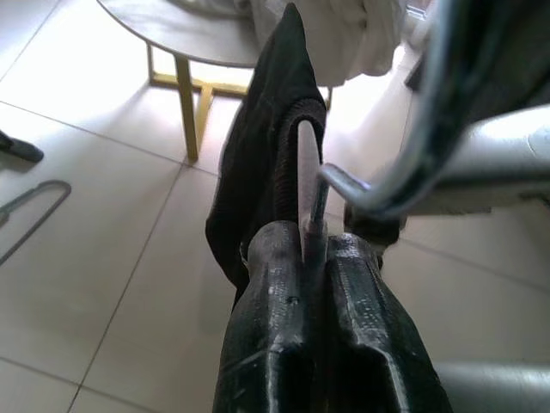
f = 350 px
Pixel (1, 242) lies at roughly 31.5 in from the camera.
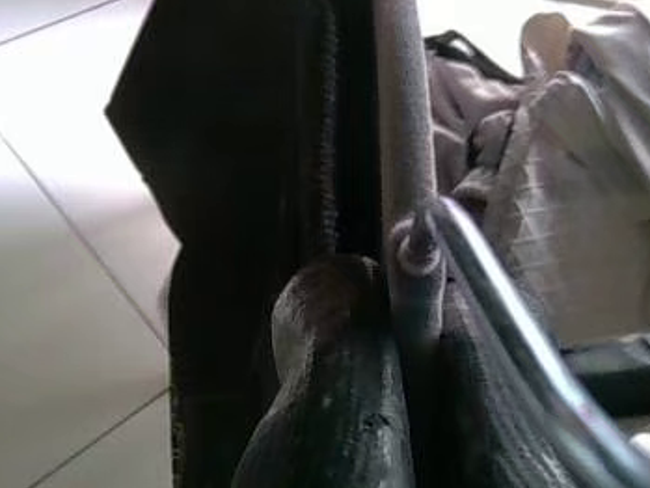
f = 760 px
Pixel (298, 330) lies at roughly 3.1 in from the camera.
